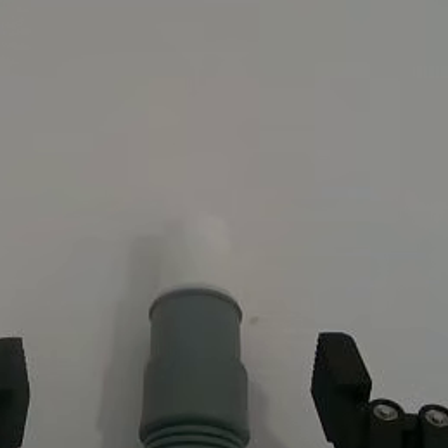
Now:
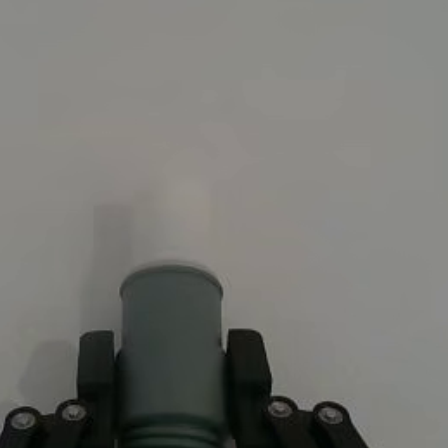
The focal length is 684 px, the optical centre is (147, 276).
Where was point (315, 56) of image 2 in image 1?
[347, 119]
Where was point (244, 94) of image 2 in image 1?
[283, 152]
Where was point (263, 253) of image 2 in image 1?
[303, 293]
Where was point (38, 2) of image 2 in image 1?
[99, 70]
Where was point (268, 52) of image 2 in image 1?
[305, 116]
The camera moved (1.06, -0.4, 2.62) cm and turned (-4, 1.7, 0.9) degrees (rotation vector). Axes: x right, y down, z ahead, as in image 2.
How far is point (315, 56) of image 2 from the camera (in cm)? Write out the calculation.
Match in image 1: (347, 119)
Lens distortion: small
With the camera's turn undone = (347, 119) rotated by (4, -1.7, -0.9) degrees = (326, 66)
Parallax in x = 326 − 315 = 11 px
Pixels from centre = 326 − 147 = 179 px
Depth = (focal length × move right − pixels from centre × move ahead) ÷ parallax = (684 × 1.06 − 179 × 2.62) ÷ 11 = (725.04 − 468.98) ÷ 11 = 256.06 ÷ 11 = 23.3 cm
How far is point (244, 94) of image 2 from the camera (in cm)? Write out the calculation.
Match in image 1: (283, 152)
Lens distortion: small
With the camera's turn undone = (283, 152) rotated by (4, -1.7, -0.9) degrees = (262, 101)
Parallax in x = 262 − 244 = 18 px
Pixels from centre = 262 − 147 = 115 px
Depth = (focal length × move right − pixels from centre × move ahead) ÷ parallax = (684 × 1.06 − 115 × 2.62) ÷ 18 = (725.04 − 301.3) ÷ 18 = 423.74 ÷ 18 = 23.5 cm
